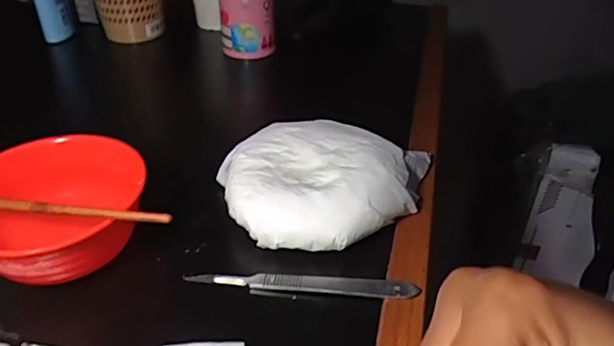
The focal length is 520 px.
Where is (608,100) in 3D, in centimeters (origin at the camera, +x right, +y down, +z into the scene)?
(51.5, -12.3, 88.3)

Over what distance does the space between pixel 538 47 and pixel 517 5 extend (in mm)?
196

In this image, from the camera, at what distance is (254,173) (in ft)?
1.13

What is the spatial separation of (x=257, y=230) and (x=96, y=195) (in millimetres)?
110

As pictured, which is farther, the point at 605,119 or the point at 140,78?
the point at 605,119

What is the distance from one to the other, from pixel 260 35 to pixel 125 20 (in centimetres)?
16.5

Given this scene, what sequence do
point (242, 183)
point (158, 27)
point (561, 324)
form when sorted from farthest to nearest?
point (158, 27) > point (242, 183) > point (561, 324)

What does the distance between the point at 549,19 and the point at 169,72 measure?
2.028 feet

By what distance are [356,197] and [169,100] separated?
405 mm

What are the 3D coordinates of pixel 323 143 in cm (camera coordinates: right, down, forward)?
(1.2, -2.1, 36.4)

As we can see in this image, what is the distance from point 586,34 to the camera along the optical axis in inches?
36.10

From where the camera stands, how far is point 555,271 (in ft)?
3.54

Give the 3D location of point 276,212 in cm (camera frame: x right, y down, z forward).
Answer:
(-1.9, 2.4, 32.2)

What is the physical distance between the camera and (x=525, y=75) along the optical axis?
3.409 feet

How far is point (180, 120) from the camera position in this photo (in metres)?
0.67

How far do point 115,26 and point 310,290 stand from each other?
1.466 ft

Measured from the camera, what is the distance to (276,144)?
14.45 inches

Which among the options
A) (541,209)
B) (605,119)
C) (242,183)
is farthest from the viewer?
(541,209)

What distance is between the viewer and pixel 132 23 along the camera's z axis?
60.3 cm

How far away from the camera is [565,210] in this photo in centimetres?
99.3

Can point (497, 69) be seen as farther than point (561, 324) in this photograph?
Yes

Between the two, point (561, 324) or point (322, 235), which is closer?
point (561, 324)

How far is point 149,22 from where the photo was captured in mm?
608
